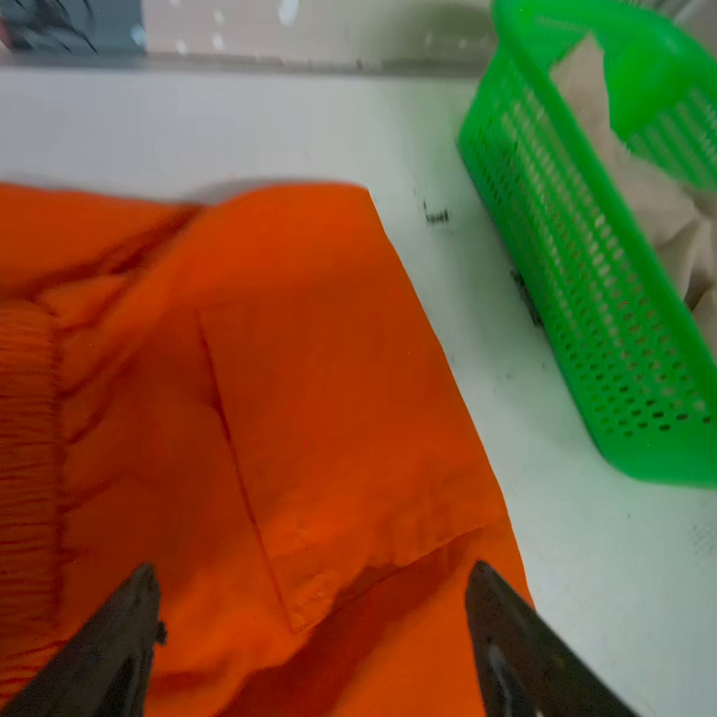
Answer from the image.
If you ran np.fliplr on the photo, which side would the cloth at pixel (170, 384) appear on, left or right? Right.
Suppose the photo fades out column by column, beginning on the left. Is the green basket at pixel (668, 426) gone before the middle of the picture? No.
